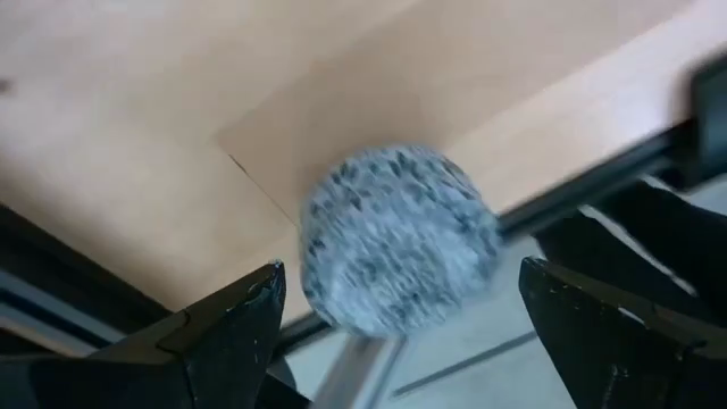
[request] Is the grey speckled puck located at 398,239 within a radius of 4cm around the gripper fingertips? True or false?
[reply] true
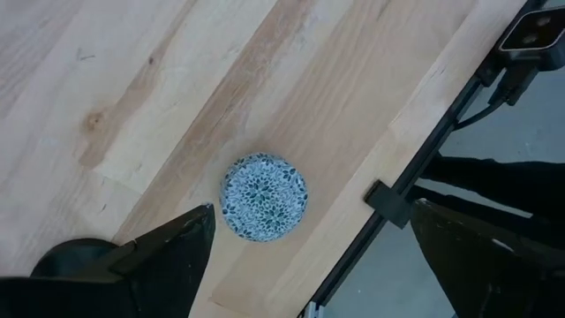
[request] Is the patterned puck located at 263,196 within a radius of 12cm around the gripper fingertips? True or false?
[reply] true
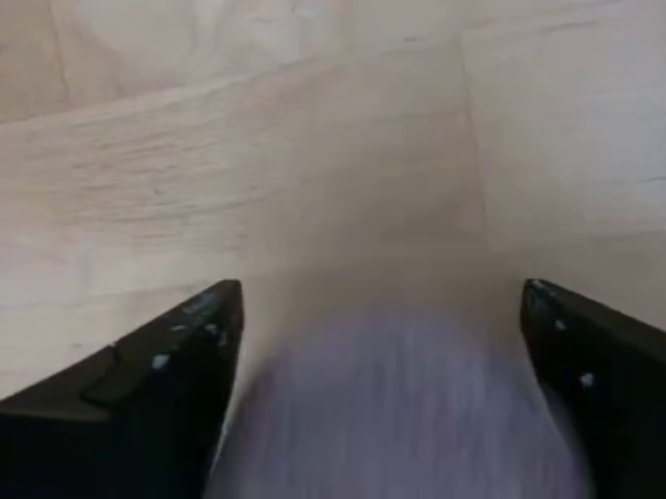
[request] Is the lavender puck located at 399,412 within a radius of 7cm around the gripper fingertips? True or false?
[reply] true
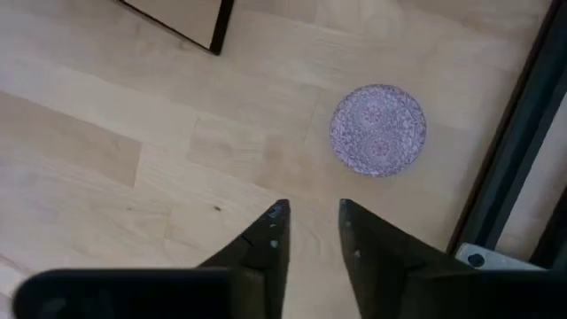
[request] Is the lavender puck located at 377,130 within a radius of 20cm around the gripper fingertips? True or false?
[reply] true
